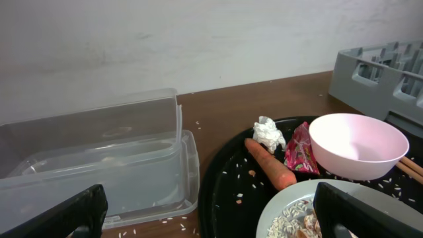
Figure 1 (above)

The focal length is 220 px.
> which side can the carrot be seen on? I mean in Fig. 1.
right
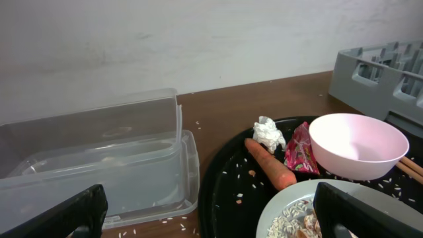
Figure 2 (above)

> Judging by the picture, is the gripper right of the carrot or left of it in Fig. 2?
left
